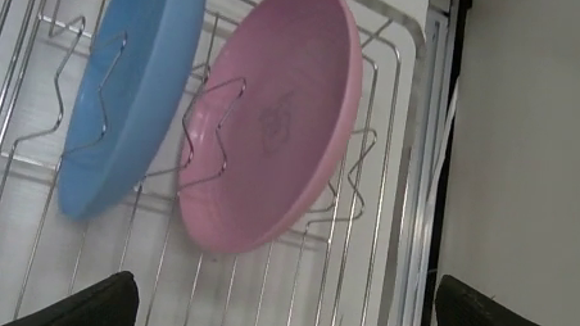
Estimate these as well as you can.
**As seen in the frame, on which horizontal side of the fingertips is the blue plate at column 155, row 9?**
left

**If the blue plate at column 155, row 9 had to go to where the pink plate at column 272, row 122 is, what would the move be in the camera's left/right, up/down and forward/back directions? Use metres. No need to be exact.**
right: 0.05, down: 0.03 and forward: 0.13

